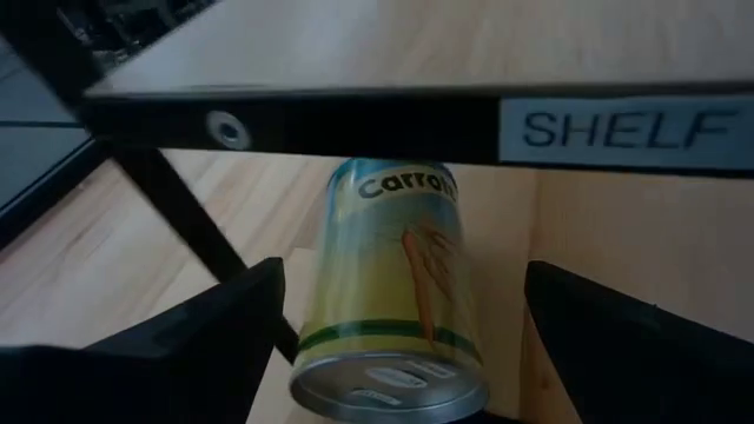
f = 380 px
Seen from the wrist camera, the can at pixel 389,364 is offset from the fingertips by 0.8 centimetres left.
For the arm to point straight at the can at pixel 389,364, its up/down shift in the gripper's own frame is 0.9 centimetres down.
